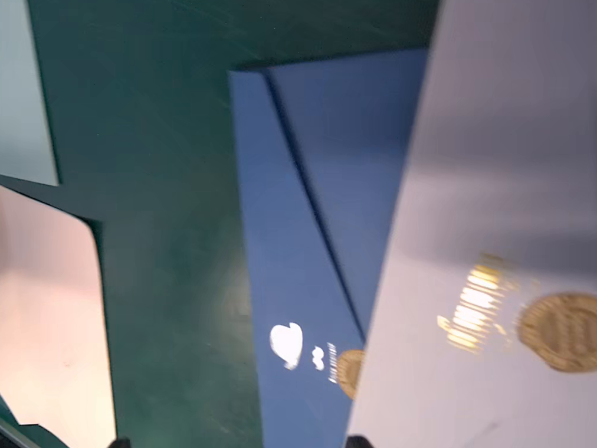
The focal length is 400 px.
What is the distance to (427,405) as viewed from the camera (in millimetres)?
159

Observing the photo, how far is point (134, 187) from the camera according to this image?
197 mm

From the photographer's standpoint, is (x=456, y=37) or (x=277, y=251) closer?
(x=456, y=37)

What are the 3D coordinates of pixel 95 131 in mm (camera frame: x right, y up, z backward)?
(-110, 46, -199)

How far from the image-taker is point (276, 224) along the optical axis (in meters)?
0.166

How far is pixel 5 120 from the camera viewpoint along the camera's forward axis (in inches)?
9.14

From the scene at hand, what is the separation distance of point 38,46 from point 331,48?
0.169m

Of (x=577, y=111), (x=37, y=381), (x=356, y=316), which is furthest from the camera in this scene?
(x=37, y=381)

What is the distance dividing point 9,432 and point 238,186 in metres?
0.439

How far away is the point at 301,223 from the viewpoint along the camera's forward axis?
161 millimetres

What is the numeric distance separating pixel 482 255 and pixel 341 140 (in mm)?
57

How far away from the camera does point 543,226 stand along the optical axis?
0.129 m

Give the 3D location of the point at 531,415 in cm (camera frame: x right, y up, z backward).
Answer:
(7.4, -5.9, -14.4)

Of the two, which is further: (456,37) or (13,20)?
(13,20)

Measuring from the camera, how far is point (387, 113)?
0.450 ft

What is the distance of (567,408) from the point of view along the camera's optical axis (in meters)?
0.139

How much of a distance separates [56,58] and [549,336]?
243 mm

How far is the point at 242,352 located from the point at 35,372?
0.813 ft

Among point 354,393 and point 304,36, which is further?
point 354,393

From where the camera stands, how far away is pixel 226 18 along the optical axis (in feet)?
0.497

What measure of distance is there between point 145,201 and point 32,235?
12.6 centimetres

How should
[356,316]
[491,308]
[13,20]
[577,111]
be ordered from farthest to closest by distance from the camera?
[13,20] > [356,316] > [491,308] > [577,111]

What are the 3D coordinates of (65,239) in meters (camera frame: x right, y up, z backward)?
(-0.153, -0.009, -0.237)
